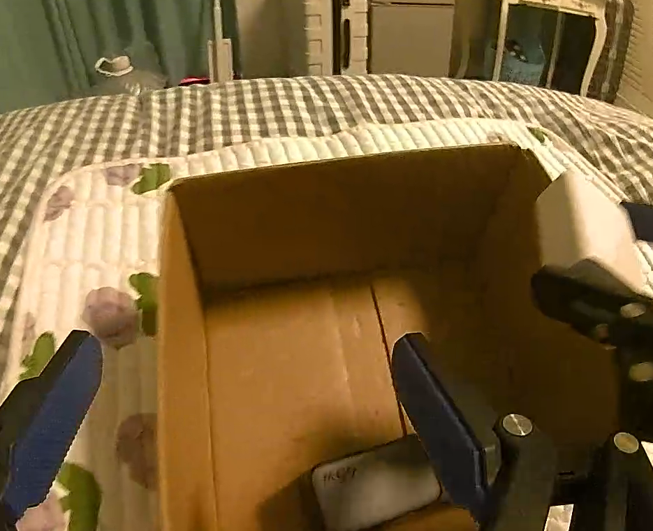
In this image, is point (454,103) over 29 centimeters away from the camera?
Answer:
Yes
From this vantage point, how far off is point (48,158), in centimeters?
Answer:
Its depth is about 33.7 centimeters.
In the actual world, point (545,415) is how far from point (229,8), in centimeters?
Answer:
Close to 206.8 centimeters.
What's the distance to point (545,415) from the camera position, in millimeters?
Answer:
Roughly 244 millimeters.
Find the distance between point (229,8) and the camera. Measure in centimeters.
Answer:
173.7 centimeters, roughly.
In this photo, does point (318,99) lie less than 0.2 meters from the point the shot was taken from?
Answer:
No
